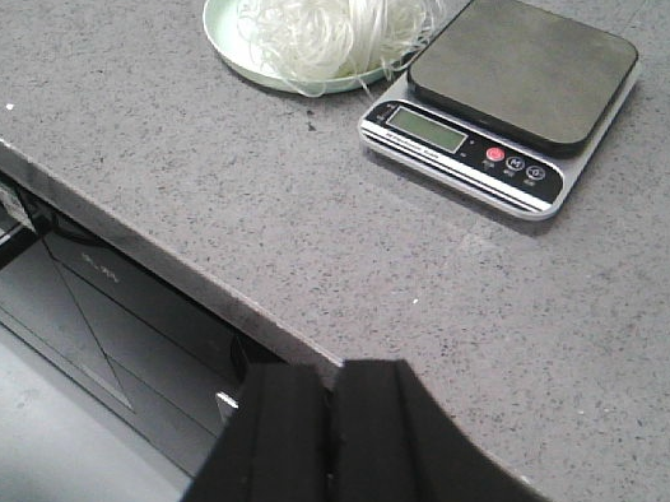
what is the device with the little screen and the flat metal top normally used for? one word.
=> weighing
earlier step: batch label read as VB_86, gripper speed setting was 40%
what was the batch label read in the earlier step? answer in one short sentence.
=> the batch label was VB_86.
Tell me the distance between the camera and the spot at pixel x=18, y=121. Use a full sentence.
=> The z-distance from the camera to the spot at pixel x=18, y=121 is 46.0 centimetres.
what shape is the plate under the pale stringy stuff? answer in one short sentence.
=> the plate is round.
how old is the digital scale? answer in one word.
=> unknown
